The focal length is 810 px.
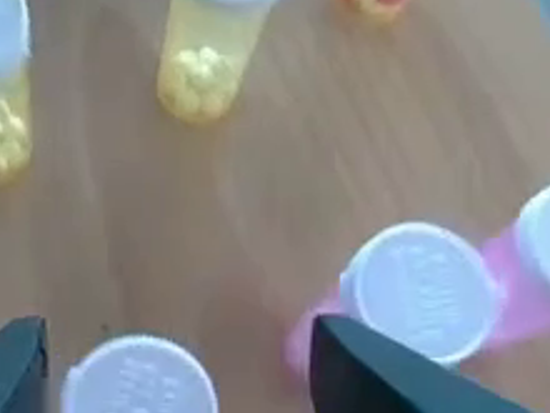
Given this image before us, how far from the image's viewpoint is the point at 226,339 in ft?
0.665

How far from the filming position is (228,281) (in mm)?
208

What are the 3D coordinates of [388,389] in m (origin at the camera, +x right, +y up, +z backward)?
(0.011, -0.019, -0.087)

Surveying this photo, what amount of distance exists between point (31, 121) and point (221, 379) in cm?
8.4

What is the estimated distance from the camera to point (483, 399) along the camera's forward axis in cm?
8.5

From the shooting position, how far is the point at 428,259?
15.7 cm

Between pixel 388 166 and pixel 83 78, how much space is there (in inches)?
3.41

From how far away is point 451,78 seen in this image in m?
0.245

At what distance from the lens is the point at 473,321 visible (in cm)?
15.4

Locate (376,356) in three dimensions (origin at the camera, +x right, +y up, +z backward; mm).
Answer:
(11, -17, -95)

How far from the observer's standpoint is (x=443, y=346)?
0.494ft

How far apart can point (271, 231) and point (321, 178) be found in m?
0.021

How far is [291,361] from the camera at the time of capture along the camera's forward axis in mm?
205

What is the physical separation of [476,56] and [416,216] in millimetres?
55

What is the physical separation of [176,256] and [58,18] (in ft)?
0.253

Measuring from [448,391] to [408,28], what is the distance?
17.7 centimetres

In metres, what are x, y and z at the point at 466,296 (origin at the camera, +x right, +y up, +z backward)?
(0.033, -0.016, -0.156)

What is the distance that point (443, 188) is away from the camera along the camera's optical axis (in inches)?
9.13
